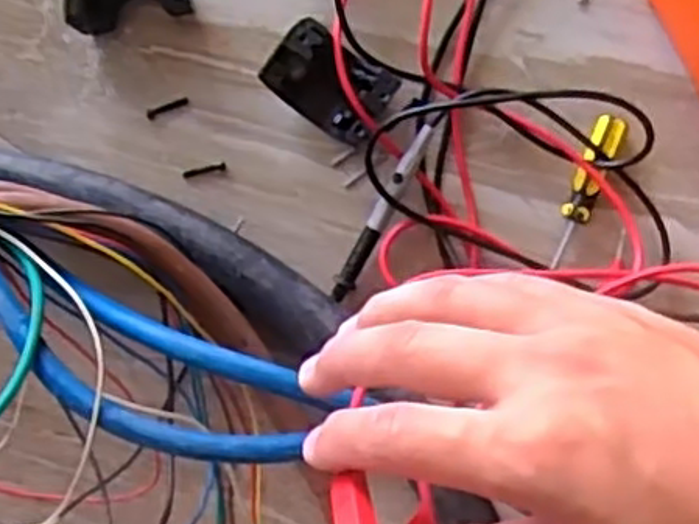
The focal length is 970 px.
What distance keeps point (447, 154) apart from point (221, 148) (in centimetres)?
11.4

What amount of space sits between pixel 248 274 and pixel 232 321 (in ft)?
0.08

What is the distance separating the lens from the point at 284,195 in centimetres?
49.5

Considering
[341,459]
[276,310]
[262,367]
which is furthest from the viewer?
[276,310]

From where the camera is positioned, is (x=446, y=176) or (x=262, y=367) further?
(x=446, y=176)

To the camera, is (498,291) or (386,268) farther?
(386,268)

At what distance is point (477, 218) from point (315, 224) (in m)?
0.08

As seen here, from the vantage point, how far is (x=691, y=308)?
0.49 metres

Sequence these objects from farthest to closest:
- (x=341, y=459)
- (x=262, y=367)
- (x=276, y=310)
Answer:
(x=276, y=310)
(x=262, y=367)
(x=341, y=459)

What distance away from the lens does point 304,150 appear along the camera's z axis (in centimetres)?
49.1

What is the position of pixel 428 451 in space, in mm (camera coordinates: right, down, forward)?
(21, 51, 265)

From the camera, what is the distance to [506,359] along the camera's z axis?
271 millimetres

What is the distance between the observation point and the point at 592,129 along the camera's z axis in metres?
0.47

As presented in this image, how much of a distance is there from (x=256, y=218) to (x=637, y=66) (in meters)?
0.20

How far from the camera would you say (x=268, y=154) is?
0.49 m

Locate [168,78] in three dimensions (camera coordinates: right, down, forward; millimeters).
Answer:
(-93, -94, 492)

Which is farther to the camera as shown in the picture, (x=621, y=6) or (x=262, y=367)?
(x=621, y=6)

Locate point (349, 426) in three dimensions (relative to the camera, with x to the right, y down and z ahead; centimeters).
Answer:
(0.0, 4.8, 28.5)

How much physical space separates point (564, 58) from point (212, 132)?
0.18 m

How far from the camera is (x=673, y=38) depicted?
481mm

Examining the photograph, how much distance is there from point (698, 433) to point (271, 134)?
0.29 m

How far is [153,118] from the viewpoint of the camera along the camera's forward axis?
49.2 centimetres

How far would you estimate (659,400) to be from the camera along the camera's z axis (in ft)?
0.85
